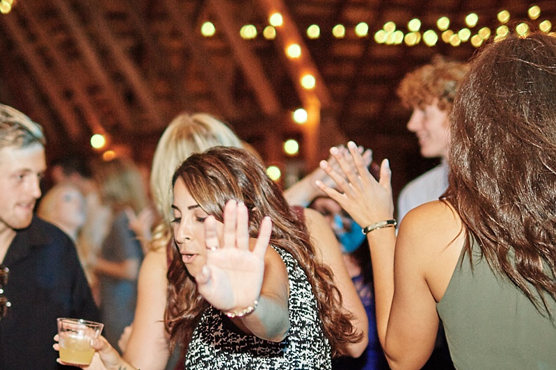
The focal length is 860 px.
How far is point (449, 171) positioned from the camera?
1696mm

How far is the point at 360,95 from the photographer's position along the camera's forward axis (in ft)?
29.5

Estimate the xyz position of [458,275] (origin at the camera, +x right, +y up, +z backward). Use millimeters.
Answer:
(339, -170, -1622)

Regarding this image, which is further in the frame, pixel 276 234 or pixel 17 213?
pixel 17 213

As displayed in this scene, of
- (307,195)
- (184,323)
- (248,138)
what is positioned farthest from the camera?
(248,138)

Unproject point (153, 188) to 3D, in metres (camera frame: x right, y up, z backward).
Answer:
(-0.35, -0.01, -2.38)

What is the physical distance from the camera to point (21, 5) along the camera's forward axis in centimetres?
910

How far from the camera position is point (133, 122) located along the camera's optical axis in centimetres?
941

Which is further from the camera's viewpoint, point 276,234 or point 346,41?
point 346,41

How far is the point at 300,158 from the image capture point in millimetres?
7956

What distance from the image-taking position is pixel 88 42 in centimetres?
886

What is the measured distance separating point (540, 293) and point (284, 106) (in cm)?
799

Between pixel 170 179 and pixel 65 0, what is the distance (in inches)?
261

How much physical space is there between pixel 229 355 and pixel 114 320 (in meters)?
3.15

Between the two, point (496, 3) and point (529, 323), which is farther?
point (496, 3)

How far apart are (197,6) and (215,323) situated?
23.1 ft

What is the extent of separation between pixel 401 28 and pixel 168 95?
2541mm

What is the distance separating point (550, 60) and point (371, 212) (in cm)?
55

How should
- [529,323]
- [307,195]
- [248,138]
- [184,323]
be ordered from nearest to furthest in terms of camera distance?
[529,323]
[184,323]
[307,195]
[248,138]

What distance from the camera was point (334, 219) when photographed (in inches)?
118

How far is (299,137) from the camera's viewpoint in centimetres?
779

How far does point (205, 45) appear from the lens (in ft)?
29.4

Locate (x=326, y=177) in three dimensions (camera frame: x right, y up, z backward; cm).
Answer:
(17, 2, -314)
